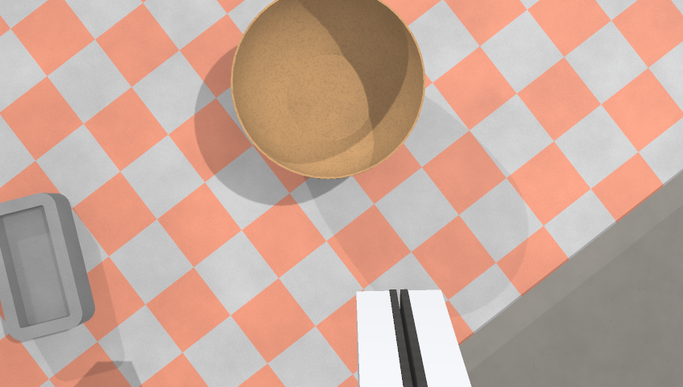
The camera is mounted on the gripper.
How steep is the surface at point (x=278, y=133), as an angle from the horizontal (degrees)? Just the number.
44
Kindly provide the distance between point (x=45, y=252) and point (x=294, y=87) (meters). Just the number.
0.178
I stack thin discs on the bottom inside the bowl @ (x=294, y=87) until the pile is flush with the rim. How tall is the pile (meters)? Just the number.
0.041
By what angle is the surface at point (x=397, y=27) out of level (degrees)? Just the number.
83
